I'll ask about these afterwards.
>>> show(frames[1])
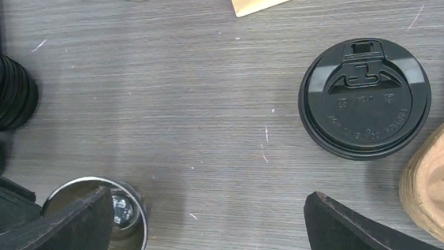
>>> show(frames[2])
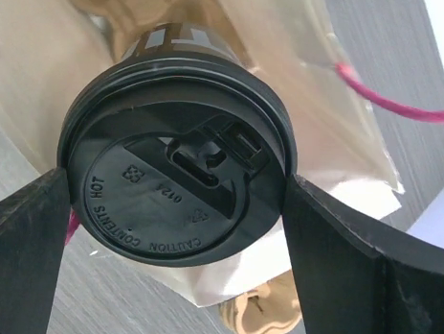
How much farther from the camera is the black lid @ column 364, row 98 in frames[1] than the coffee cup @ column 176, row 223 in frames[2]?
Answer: 3.4 inches
